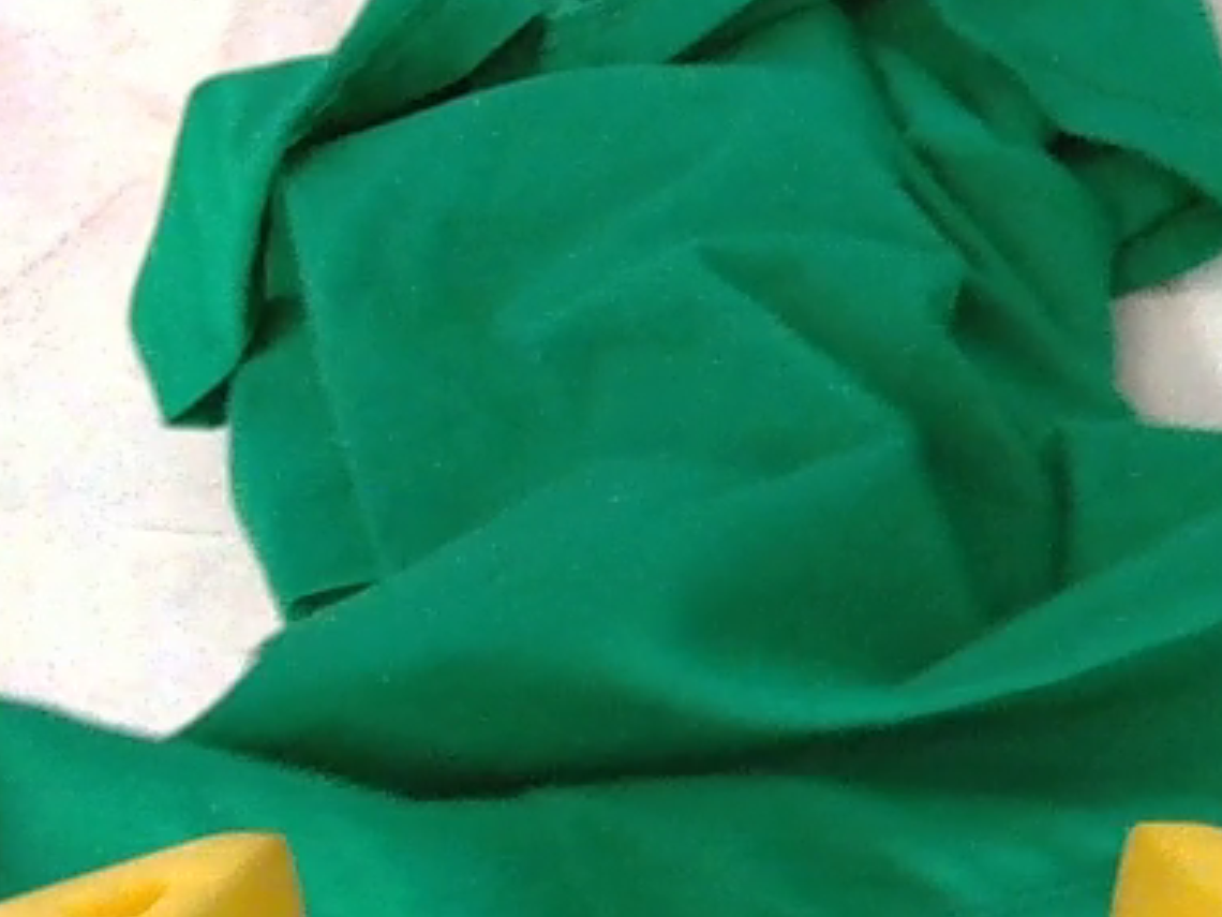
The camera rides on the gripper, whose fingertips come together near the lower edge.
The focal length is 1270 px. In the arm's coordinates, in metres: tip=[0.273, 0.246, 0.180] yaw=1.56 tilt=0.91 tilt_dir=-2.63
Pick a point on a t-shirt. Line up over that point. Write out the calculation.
T-shirt: at (731, 516)
Where the gripper would land: (1049, 854)
Error right in the picture ~ -0.039 m
Error up in the picture ~ 0.046 m
Picture right, in the arm's axes = (cos(yaw), sin(yaw)) = (cos(1.56), sin(1.56)) = (0.011, 1.000)
Picture up, in the arm's axes = (-sin(yaw), cos(yaw)) = (-1.000, 0.011)
Move = error right * picture right + error up * picture up = -0.039 * (0.011, 1.000) + 0.046 * (-1.000, 0.011) = (-0.046, -0.038) m
New position = tip + move = (0.273, 0.246) + (-0.046, -0.038) = (0.227, 0.208) m
Length of the move = sqrt((-0.046)**2 + (-0.038)**2) = 0.060 m
Already lined up (within 0.02 m)? 0.060 >= 0.02, so no
